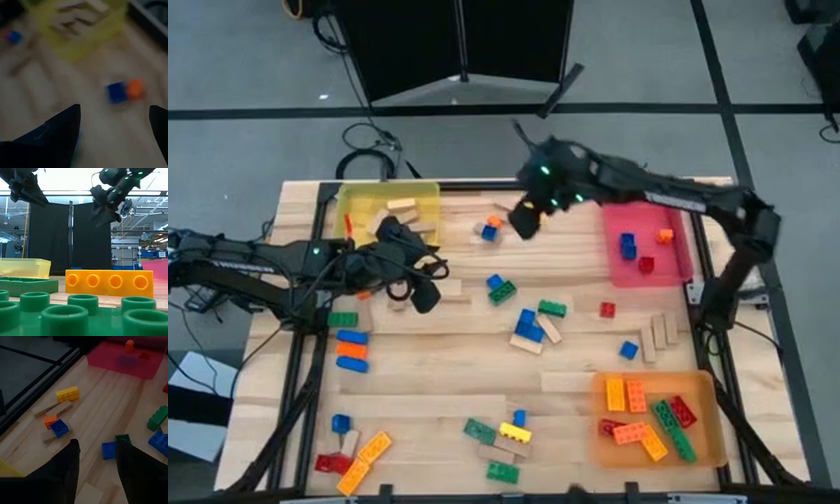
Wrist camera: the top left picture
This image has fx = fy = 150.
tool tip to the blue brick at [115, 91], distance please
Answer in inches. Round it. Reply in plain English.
The gap between the jaw tips and the blue brick at [115, 91] is about 7in.
